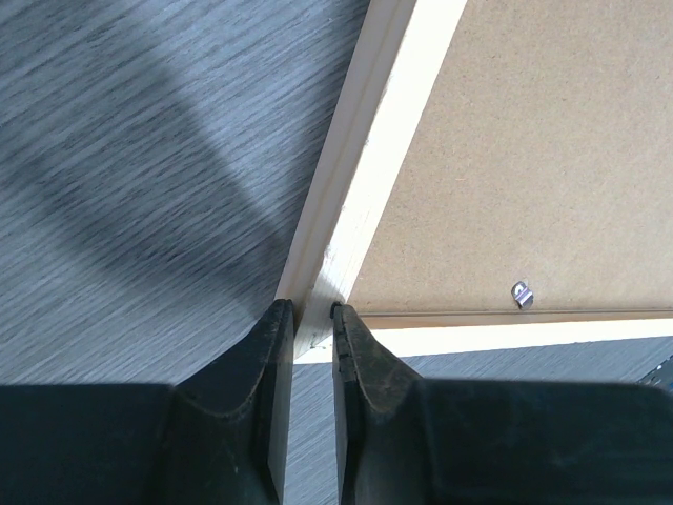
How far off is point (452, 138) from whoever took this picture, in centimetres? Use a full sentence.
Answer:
Measured from the camera, point (452, 138) is 14.8cm away.
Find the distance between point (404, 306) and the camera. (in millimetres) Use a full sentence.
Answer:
Point (404, 306) appears at a camera distance of 179mm.
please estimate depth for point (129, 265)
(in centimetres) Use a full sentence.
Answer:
Point (129, 265) appears at a camera distance of 12.9cm.
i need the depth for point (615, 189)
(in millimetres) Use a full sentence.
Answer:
The camera is separated from point (615, 189) by 205mm.
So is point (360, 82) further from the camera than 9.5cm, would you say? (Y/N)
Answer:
Y.
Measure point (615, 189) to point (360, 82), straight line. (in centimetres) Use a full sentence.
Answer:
A straight line from point (615, 189) to point (360, 82) would be 14.3cm long.
